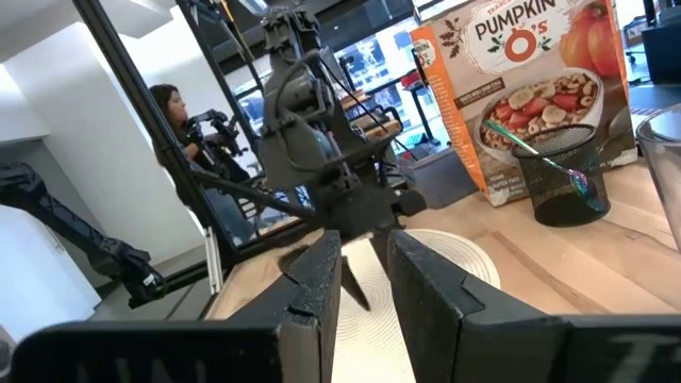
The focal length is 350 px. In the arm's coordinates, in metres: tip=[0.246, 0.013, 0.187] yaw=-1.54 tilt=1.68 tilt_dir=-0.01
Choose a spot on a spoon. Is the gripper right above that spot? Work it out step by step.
Spoon: at (543, 154)
Going straight down, the gripper lands: below the picture
Error right in the picture ≈ 0.194 m
Error up in the picture ≈ 0.285 m
Picture right, in the arm's axes = (cos(yaw), sin(yaw)) = (cos(-1.54), sin(-1.54)) = (0.031, -1.000)
Picture up, in the arm's axes = (-sin(yaw), cos(yaw)) = (1.000, 0.031)
Move = error right · picture right + error up · picture up = 0.194 · (0.031, -1.000) + 0.285 · (1.000, 0.031) = (0.291, -0.185) m
Goal = tip + move = (0.246, 0.013) + (0.291, -0.185) = (0.537, -0.172) m
Length of the move = √(0.291² + (-0.185)²) = 0.345 m
Lined up (within 0.02 m)? 0.345 ≥ 0.02, so no
